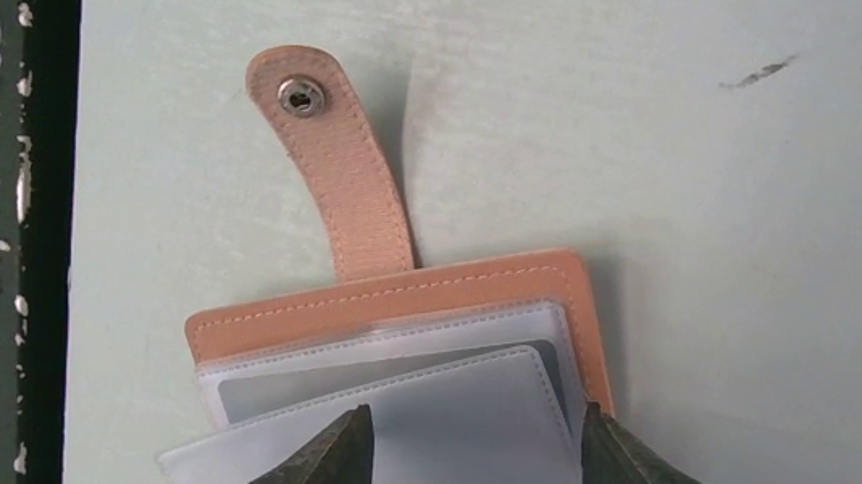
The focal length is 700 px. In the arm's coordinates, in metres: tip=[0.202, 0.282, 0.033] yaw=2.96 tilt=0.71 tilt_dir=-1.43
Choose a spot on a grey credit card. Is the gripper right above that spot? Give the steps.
Grey credit card: pixel (255, 396)
Where the gripper would land: (474, 425)
Offset right in the picture: about -0.050 m
Offset up in the picture: about 0.003 m
Picture right, in the arm's axes = (cos(yaw), sin(yaw)) = (cos(2.96), sin(2.96)) = (-0.984, 0.181)
Picture up, in the arm's axes = (-sin(yaw), cos(yaw)) = (-0.181, -0.984)
Move = offset right * picture right + offset up * picture up = -0.050 * (-0.984, 0.181) + 0.003 * (-0.181, -0.984) = (0.049, -0.012) m
Target = tip + move = (0.202, 0.282) + (0.049, -0.012) = (0.251, 0.270) m
Length of the move = sqrt(0.049^2 + (-0.012)^2) = 0.050 m
Lined up (within 0.02 m)? 0.050 >= 0.02, so no
